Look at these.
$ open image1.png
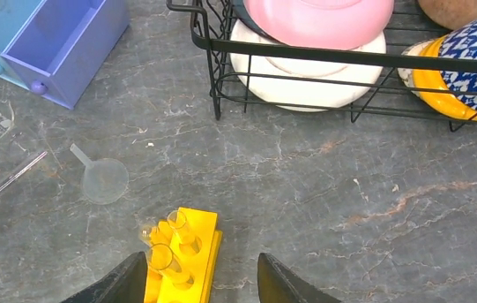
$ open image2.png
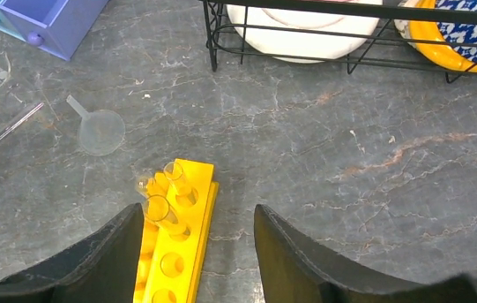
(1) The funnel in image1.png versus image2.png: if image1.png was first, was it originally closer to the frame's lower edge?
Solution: yes
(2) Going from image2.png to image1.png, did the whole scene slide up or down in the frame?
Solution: down
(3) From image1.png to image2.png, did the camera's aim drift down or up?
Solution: down
